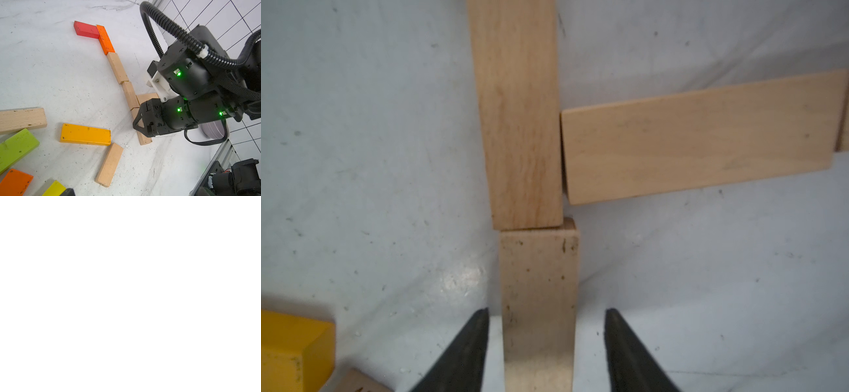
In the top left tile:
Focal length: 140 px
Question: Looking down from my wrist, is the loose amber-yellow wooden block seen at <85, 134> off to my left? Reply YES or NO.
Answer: YES

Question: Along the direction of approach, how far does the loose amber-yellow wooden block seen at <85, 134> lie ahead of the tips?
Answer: approx. 15.0 cm

